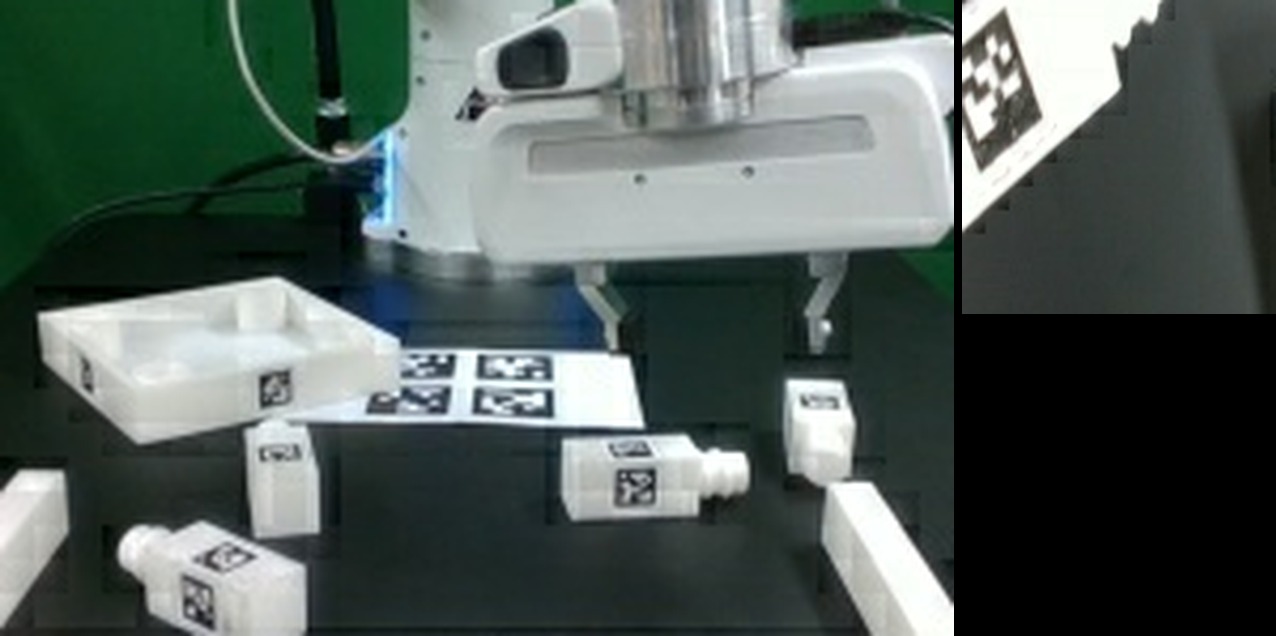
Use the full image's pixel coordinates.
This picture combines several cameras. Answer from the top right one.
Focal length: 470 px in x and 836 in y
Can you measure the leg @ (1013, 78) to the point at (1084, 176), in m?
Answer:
Roughly 0.042 m
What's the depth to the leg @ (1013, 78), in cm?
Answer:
Roughly 13.1 cm
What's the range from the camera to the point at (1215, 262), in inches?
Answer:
Roughly 6.9 in
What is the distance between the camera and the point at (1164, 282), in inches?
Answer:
Roughly 6.9 in
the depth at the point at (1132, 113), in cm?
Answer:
Roughly 16.5 cm
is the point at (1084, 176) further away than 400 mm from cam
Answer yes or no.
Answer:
No
